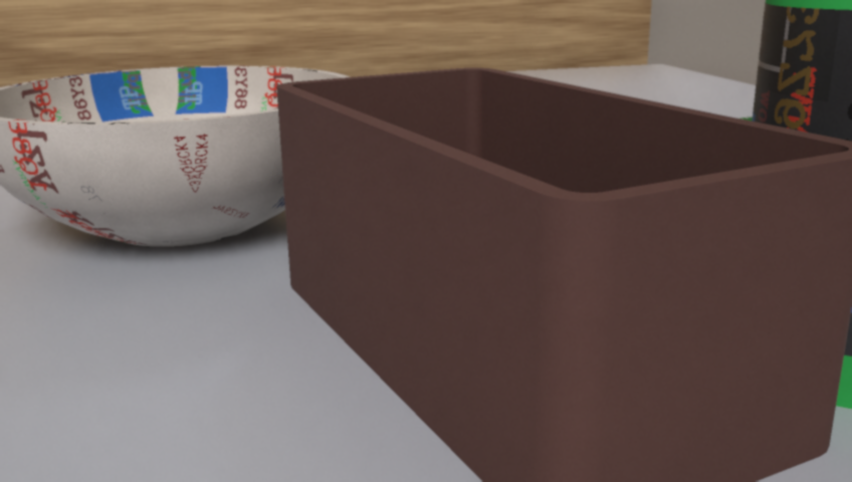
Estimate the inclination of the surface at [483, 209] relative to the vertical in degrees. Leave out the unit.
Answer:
0
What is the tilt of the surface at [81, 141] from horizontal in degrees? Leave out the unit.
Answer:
88
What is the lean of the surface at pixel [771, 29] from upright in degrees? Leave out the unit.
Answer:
0
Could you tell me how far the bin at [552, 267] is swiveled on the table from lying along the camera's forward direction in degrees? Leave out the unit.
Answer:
27
